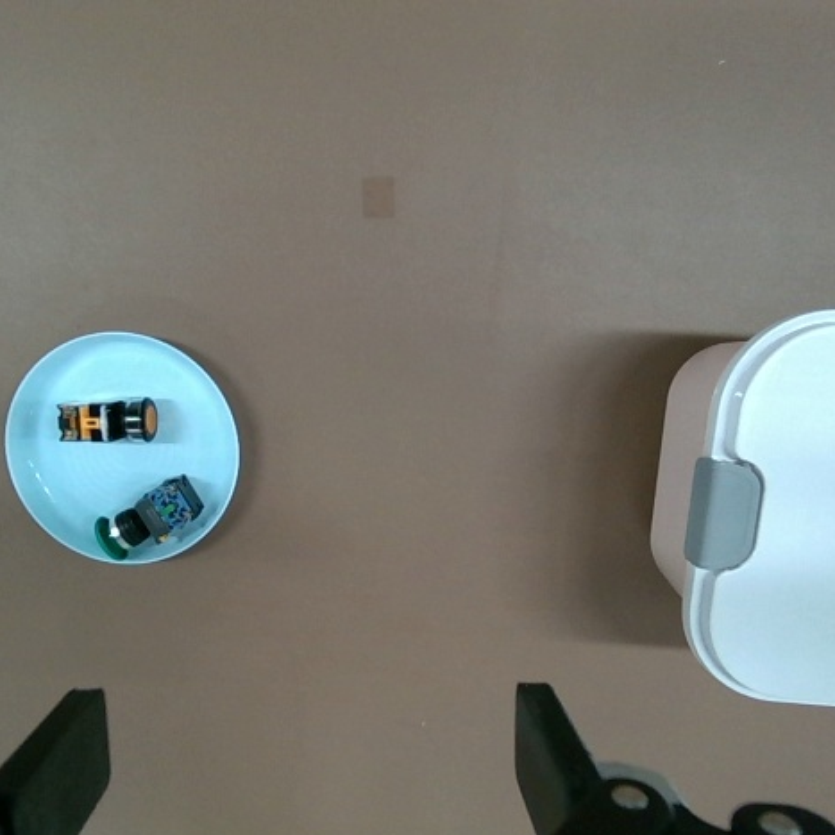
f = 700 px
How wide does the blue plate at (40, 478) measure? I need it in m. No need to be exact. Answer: about 0.19 meters
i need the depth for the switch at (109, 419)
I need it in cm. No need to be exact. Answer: about 52 centimeters
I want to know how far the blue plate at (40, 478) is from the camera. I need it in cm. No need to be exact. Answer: about 56 centimeters
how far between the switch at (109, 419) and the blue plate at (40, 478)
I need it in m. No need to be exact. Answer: about 0.10 meters
